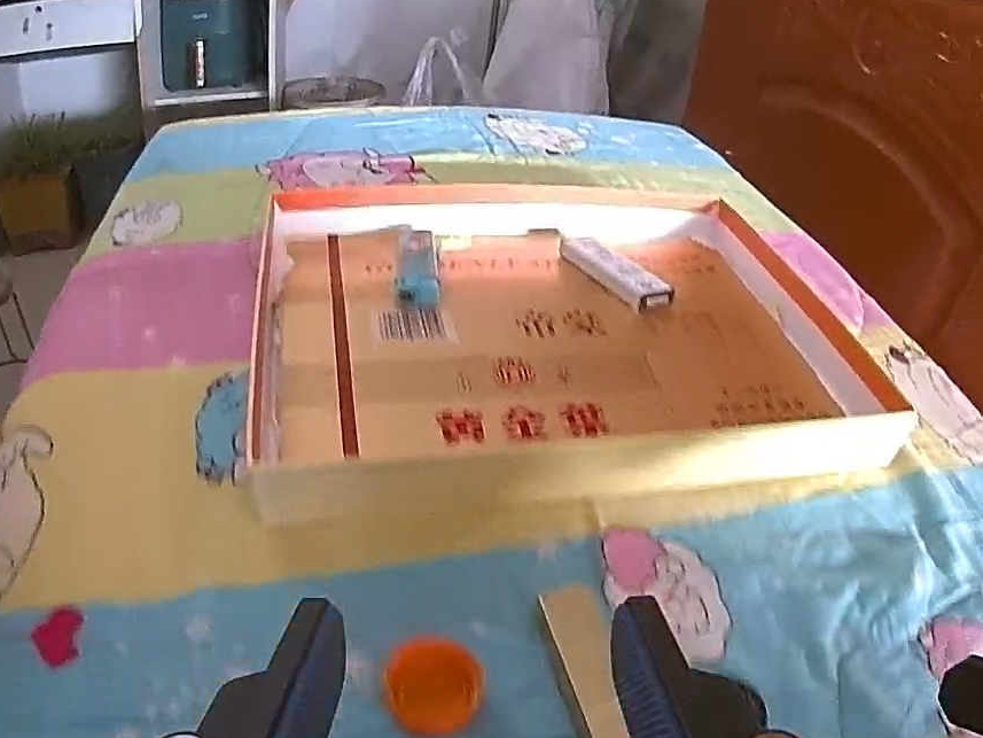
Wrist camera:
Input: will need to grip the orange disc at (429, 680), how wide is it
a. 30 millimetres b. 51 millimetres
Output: a
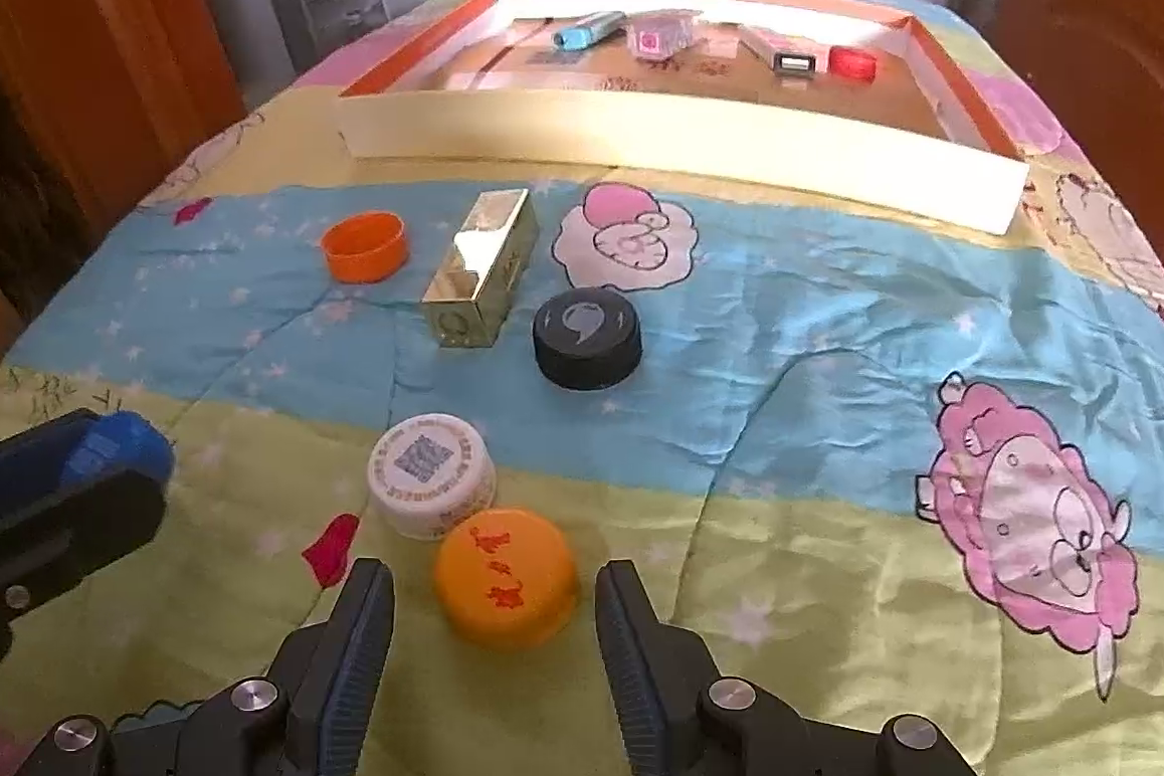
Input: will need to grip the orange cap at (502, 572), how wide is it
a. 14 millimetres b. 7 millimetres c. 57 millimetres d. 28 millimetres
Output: d
